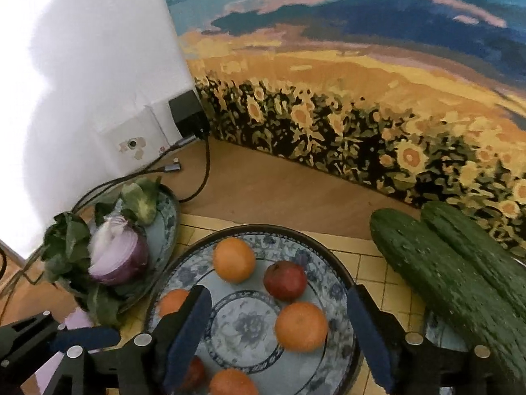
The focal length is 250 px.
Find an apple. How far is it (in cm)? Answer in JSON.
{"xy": [285, 280], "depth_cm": 17.1}
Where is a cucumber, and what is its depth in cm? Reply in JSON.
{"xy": [451, 287], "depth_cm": 12.3}
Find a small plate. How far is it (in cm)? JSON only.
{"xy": [301, 387], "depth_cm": 14.7}
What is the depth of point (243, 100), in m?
0.263
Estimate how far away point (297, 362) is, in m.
0.159
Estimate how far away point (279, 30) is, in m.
0.167
